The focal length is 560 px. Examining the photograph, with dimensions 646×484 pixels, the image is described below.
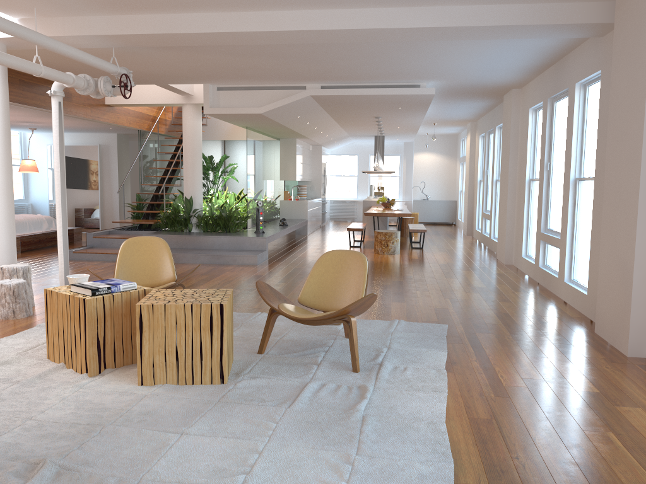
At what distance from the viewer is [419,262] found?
895 centimetres

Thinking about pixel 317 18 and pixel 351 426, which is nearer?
pixel 351 426

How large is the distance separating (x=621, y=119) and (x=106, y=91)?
491 cm

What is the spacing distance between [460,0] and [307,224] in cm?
889

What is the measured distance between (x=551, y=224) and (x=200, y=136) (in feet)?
19.5

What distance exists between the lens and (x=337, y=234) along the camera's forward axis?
13.4m

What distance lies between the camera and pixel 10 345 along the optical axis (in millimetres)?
4272

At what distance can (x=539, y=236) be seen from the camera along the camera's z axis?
7.22m

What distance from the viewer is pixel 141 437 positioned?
277cm

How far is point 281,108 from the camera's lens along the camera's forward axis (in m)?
8.40

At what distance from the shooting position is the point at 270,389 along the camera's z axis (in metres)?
3.43

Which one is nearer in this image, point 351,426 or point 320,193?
point 351,426

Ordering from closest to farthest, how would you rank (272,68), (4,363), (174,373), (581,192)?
(174,373) → (4,363) → (581,192) → (272,68)

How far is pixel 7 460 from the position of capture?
2.52 metres

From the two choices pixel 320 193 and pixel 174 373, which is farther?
pixel 320 193

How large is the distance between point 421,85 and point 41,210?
10.0 meters

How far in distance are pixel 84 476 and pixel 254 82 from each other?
6.73m

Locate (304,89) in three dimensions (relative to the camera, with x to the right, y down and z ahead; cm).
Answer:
(-28, -226, 831)

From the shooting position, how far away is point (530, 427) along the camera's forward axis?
2942 millimetres

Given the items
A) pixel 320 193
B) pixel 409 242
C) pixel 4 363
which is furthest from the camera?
pixel 320 193

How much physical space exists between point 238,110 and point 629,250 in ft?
19.1

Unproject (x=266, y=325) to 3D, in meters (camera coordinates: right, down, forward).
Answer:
(-0.41, 0.61, 4.08)

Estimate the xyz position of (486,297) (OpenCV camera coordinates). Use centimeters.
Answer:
(184, 62, 629)
